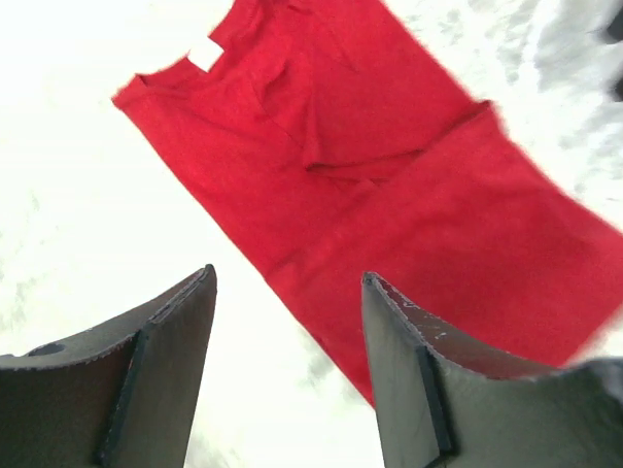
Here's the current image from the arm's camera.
Less than 100 millimeters from the camera: is that where the surface at (23, 325) is?
No.
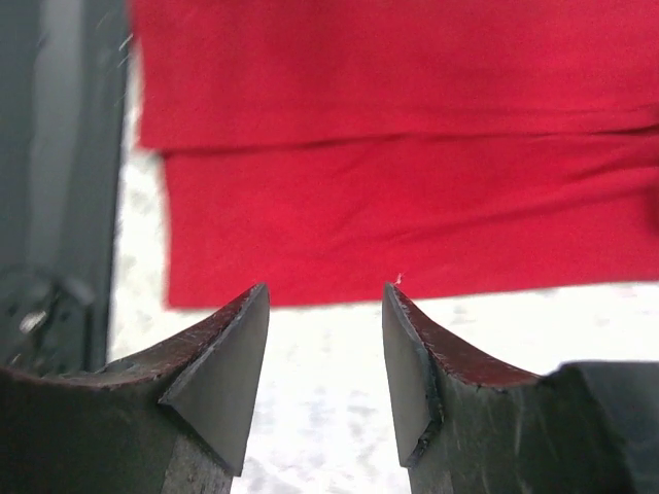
Less than 500 millimeters from the camera: is that where the surface at (177, 148) is?
Yes.
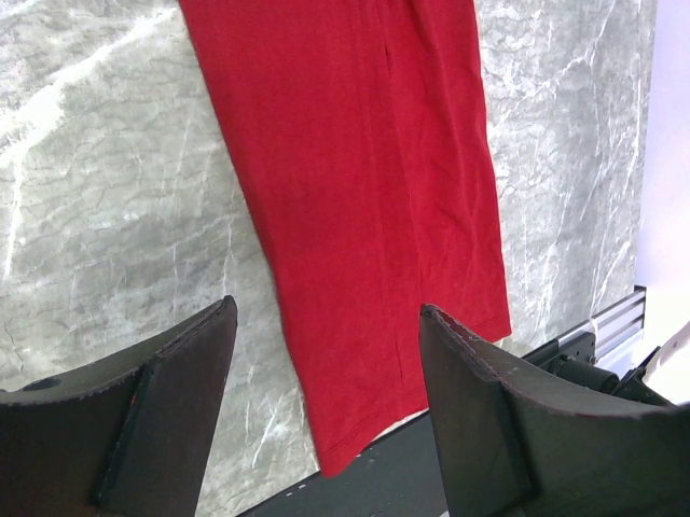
Less than 140 millimeters from the camera: is that where the surface at (230, 139) is?
No.
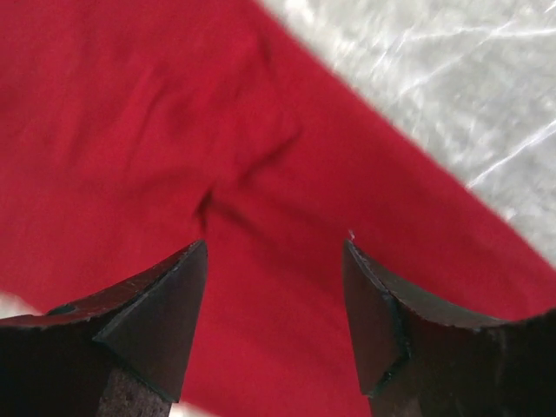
Less than 460 millimeters from the camera: is that where the surface at (75, 201) is?
Yes.
